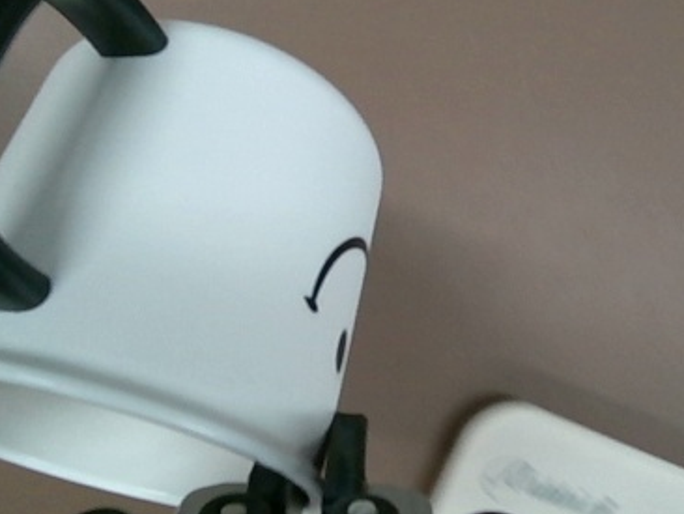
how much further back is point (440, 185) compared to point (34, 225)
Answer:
28.9 centimeters.
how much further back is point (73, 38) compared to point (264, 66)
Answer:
22.1 centimeters.
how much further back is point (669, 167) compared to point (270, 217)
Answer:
29.6 centimeters.
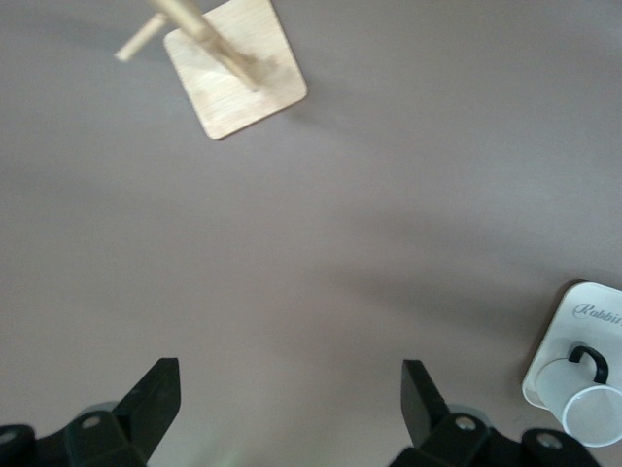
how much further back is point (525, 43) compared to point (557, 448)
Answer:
42.5 centimeters.
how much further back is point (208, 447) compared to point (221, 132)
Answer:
11.4 centimeters.
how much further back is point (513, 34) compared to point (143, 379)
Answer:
38.5 centimeters.
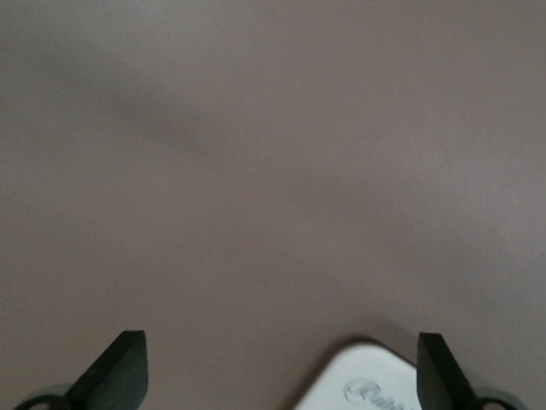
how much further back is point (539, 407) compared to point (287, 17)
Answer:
6.6 centimeters.
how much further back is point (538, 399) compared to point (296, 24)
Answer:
6.4 centimeters.
